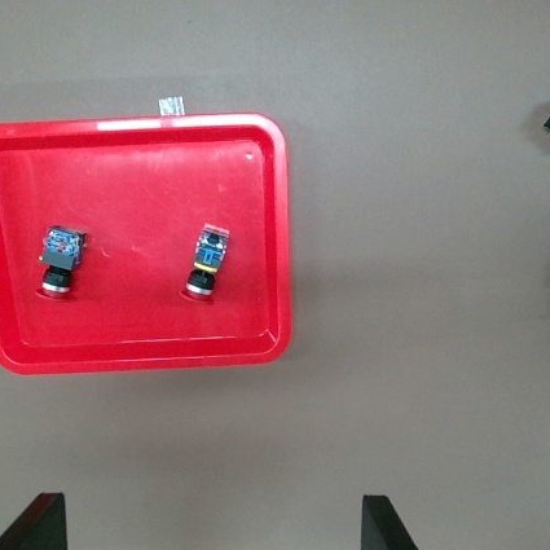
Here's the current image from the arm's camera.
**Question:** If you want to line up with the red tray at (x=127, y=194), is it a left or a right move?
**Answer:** Left.

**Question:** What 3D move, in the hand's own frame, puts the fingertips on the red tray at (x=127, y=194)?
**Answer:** Left: 11.8 cm / up: 15.9 cm / forward: 38.5 cm.

